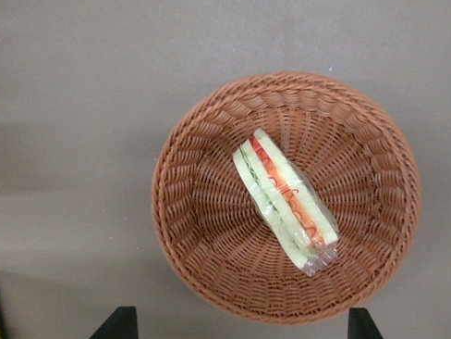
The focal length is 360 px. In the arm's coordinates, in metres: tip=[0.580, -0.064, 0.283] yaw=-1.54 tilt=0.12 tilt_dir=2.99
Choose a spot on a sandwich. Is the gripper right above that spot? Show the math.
Sandwich: at (283, 203)
Going straight down, the gripper lands at: (263, 192)
Offset right in the image ≈ 0.020 m
Offset up in the image ≈ -0.007 m
Image right, in the arm's axes = (cos(yaw), sin(yaw)) = (cos(-1.54), sin(-1.54)) = (0.031, -1.000)
Image up, in the arm's axes = (-sin(yaw), cos(yaw)) = (1.000, 0.031)
Move = offset right * image right + offset up * image up = 0.020 * (0.031, -1.000) + (-0.007) * (1.000, 0.031) = (-0.006, -0.020) m
Target = tip + move = (0.580, -0.064) + (-0.006, -0.020) = (0.574, -0.084) m
Distance to move = sqrt((-0.006)^2 + (-0.020)^2) = 0.021 m
Lined up (within 0.02 m)? 0.021 >= 0.02, so no
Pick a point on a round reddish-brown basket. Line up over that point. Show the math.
Round reddish-brown basket: at (196, 258)
Going straight down, the gripper lands at: (263, 192)
Offset right in the image ≈ -0.085 m
Offset up in the image ≈ -0.096 m
Image right, in the arm's axes = (cos(yaw), sin(yaw)) = (cos(-1.54), sin(-1.54)) = (0.031, -1.000)
Image up, in the arm's axes = (-sin(yaw), cos(yaw)) = (1.000, 0.031)
Move = offset right * image right + offset up * image up = -0.085 * (0.031, -1.000) + (-0.096) * (1.000, 0.031) = (-0.099, 0.082) m
Target = tip + move = (0.580, -0.064) + (-0.099, 0.082) = (0.481, 0.018) m
Distance to move = sqrt((-0.099)^2 + 0.082^2) = 0.129 m
Lined up before the move (within 0.02 m)? 0.129 >= 0.02, so no
